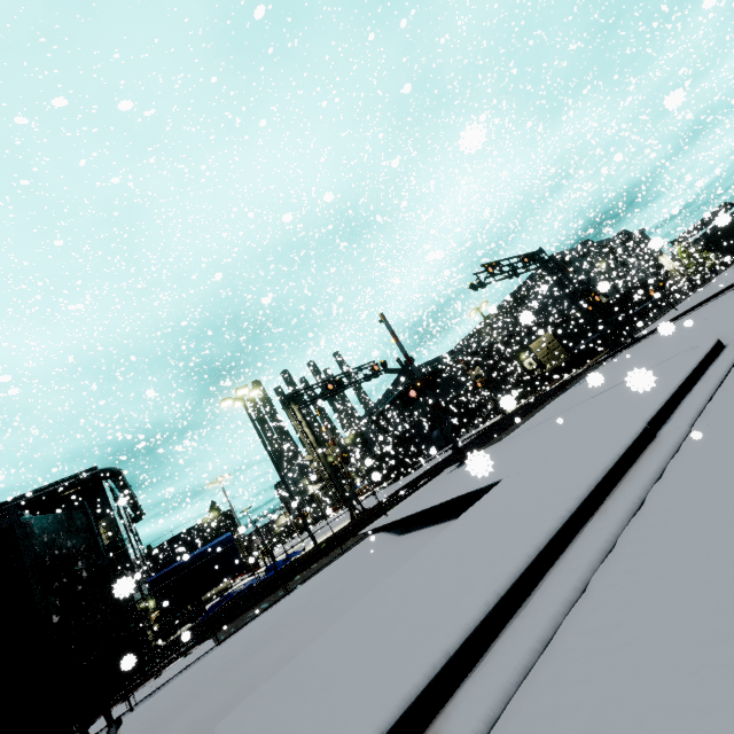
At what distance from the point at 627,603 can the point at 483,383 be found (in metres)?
33.0

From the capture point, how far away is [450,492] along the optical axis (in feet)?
31.9

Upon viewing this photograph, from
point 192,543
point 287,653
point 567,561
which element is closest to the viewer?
point 567,561

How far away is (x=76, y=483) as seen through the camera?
97.6 ft

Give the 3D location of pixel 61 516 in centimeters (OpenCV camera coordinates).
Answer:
(-463, 227, 556)

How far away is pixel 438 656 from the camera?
2611mm

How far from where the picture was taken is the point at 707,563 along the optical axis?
7.81 ft

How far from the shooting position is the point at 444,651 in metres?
2.63

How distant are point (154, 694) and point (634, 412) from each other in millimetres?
12325

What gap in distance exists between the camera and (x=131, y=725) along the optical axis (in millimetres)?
7691

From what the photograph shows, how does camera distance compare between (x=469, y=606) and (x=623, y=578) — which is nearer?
(x=623, y=578)

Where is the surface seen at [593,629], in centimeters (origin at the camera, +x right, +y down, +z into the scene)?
(149, 172, 241)

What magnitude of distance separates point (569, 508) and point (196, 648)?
11.8 meters

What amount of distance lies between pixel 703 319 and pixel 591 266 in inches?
2219

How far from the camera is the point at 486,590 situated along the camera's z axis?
10.2ft

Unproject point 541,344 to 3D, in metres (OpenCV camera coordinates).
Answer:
(16.43, -2.10, 34.47)

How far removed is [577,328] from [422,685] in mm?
39198

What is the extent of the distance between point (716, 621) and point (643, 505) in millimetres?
1817

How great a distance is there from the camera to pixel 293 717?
3.12 meters

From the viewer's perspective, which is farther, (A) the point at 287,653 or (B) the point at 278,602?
(B) the point at 278,602

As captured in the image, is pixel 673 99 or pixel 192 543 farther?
pixel 192 543

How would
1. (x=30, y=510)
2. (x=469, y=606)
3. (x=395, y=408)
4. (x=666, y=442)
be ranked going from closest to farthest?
(x=469, y=606) < (x=666, y=442) < (x=30, y=510) < (x=395, y=408)

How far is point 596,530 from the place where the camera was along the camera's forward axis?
3.45 m
